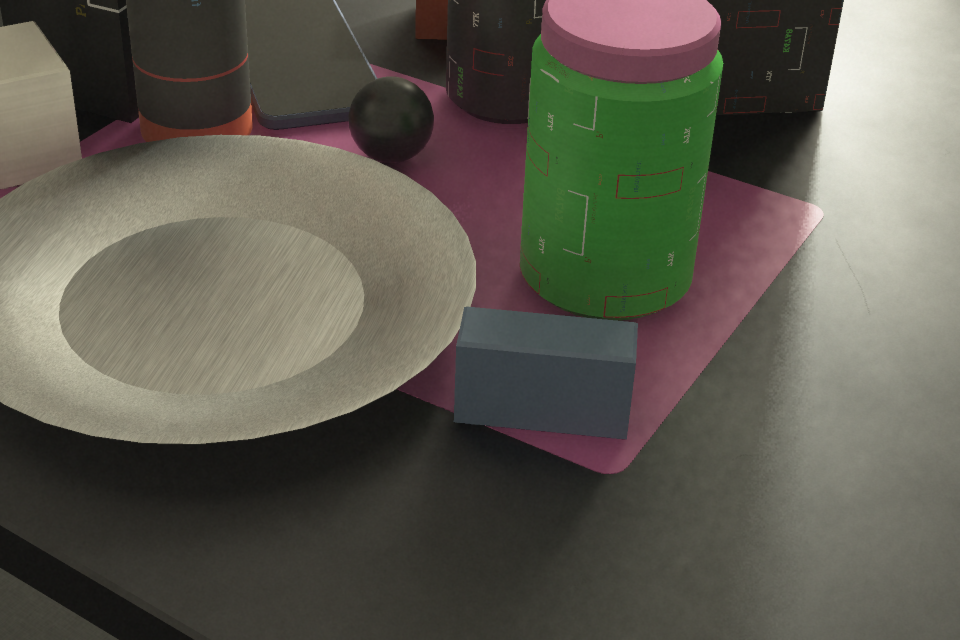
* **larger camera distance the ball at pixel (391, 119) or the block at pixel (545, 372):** ball
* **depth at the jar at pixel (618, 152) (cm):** 62
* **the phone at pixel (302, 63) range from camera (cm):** 84
